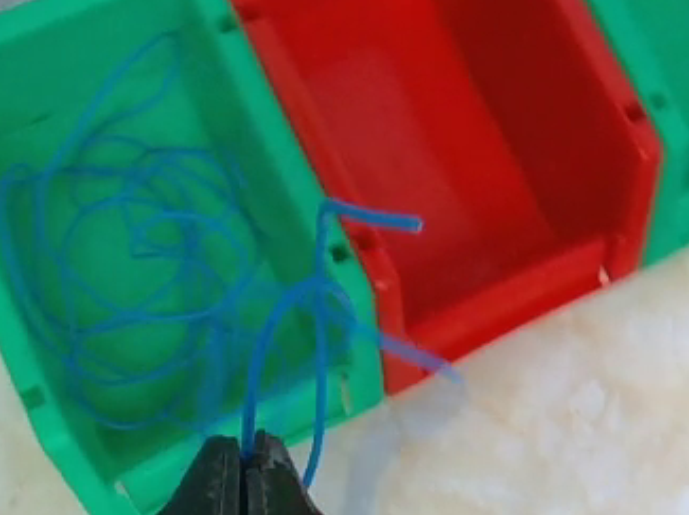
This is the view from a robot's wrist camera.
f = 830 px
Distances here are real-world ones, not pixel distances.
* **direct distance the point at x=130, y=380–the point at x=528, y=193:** 19.4 centimeters
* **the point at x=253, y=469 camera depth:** 12.1 centimeters
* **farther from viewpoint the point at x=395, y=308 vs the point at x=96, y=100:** the point at x=96, y=100
